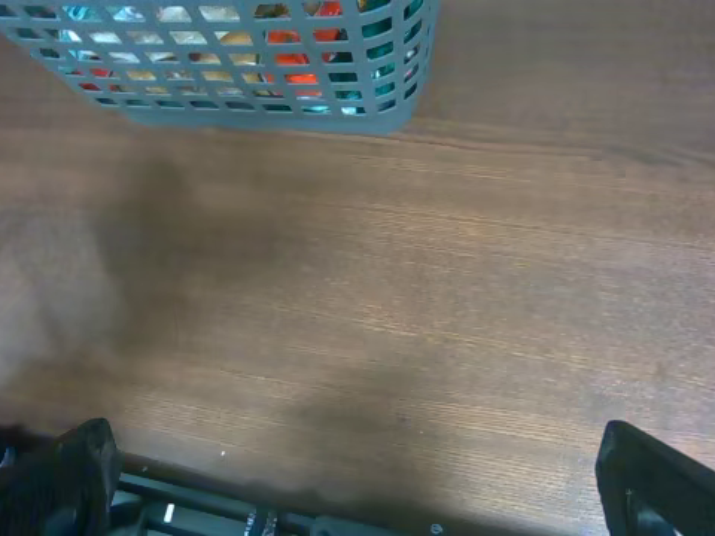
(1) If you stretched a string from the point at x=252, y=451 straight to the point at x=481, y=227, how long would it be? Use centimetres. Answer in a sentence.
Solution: A straight line from the point at x=252, y=451 to the point at x=481, y=227 would be 26.4 centimeters long.
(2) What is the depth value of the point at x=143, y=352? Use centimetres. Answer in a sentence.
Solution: Along the camera's viewing axis, the point at x=143, y=352 is 42.8 centimeters out.
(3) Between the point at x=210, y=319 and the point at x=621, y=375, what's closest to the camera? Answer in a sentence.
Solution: When the point at x=210, y=319 and the point at x=621, y=375 are compared by distance to the camera, the closer is the point at x=621, y=375.
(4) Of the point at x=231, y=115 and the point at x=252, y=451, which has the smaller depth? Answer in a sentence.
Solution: Of the point at x=231, y=115 and the point at x=252, y=451, the camera is closer to the point at x=252, y=451.
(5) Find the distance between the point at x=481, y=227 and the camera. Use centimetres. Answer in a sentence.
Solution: The z-distance from the camera to the point at x=481, y=227 is 41.5 centimeters.
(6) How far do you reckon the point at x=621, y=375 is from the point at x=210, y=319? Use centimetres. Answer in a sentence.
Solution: A string stretched from the point at x=621, y=375 to the point at x=210, y=319 would measure 33.5 centimeters.
